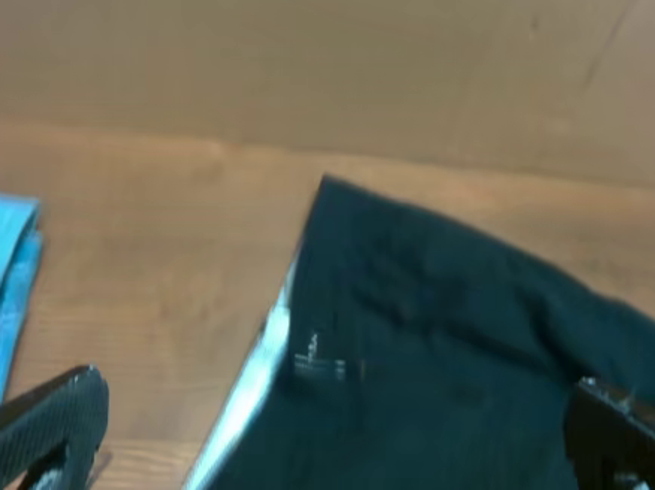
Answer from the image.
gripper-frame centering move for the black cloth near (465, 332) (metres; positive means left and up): -0.11, -0.21
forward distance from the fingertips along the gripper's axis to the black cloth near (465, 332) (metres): 0.28
